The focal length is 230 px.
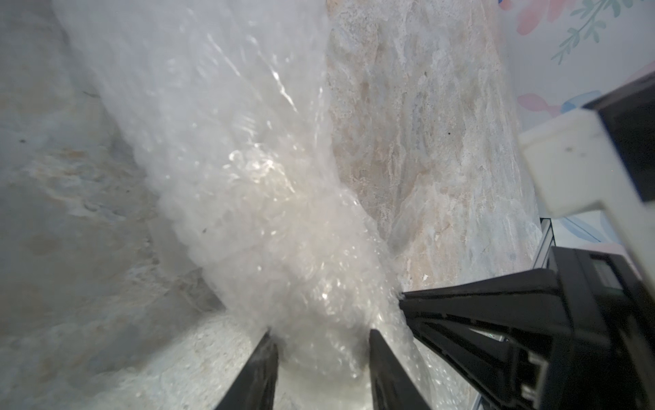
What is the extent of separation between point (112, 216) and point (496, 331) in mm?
183

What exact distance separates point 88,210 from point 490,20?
0.49m

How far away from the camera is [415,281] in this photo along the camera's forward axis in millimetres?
208

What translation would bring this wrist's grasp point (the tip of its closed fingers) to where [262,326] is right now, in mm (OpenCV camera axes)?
(-27, -1, 8)

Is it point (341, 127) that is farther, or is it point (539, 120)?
point (539, 120)

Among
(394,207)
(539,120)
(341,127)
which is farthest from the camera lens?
(539,120)

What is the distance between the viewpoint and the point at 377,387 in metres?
0.08

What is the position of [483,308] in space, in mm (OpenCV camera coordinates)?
(83, 49, 119)

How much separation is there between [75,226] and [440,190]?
263 mm

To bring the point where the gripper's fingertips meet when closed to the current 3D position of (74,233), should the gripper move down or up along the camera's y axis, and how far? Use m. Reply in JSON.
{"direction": "up", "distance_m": 0.041}

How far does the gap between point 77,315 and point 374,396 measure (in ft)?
0.39

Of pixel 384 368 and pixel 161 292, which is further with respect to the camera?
pixel 161 292

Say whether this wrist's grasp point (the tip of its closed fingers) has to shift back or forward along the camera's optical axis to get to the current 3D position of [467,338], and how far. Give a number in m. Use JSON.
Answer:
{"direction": "forward", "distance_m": 0.041}

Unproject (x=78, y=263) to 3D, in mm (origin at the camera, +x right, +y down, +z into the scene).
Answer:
(-98, 21, 92)

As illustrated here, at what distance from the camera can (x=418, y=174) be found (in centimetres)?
21.4

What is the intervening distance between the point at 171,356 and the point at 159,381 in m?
0.01

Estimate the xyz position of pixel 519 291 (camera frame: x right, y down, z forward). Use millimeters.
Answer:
(102, 40, 118)

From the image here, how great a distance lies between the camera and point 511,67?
397 mm

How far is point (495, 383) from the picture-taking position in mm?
122

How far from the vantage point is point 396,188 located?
19.7cm

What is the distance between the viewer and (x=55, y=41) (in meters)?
0.09

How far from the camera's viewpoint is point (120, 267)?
0.324 ft

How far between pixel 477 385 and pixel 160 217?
187 millimetres

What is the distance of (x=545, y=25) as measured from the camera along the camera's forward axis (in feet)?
1.27

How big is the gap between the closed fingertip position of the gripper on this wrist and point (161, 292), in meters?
0.08

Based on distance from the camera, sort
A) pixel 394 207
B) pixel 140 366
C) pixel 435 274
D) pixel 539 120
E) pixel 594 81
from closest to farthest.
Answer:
pixel 140 366 < pixel 394 207 < pixel 435 274 < pixel 594 81 < pixel 539 120
